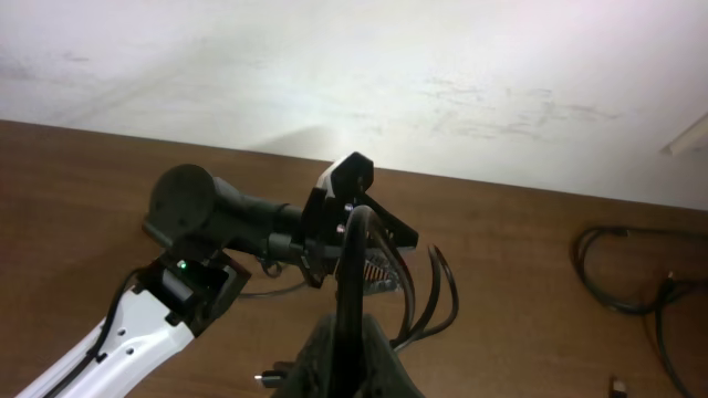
The wall at (386, 66) — depth? Round it. Spell it out.
Answer: Forty-six centimetres
pixel (212, 301) or pixel (302, 205) nearer to camera
Answer: Pixel (212, 301)
Roughly how far is pixel (302, 205) from the wall at (386, 66) in the actual scene? Round it. Spell it out.
Answer: Twenty-six centimetres
Next: pixel (51, 322) or pixel (114, 164), which is closer to the camera?
Answer: Pixel (51, 322)
Which of pixel (342, 28) and pixel (108, 325) is at the greater distance from the camera?
Answer: Pixel (342, 28)
